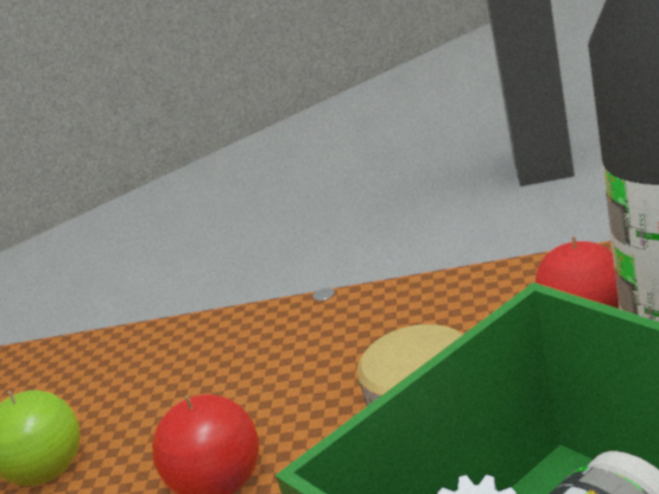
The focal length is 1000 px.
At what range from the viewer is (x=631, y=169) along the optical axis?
1.967 feet

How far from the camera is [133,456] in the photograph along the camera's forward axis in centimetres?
74.3

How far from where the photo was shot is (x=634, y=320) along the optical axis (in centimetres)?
53.8

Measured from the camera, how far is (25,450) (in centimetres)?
70.3

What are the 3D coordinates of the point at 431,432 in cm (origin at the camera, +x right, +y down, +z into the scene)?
(5.7, 10.3, 55.5)

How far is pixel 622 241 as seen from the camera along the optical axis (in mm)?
636

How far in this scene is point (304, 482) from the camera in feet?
1.591

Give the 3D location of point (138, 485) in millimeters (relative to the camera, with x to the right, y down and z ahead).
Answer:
(-138, 171, 712)

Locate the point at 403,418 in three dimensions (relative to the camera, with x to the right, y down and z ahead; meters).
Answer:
(0.039, 0.092, 0.537)

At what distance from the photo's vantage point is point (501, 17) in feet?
8.962

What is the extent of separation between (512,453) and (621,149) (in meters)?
0.193

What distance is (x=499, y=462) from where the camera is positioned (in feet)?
1.974

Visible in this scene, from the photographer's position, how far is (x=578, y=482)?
0.512 metres
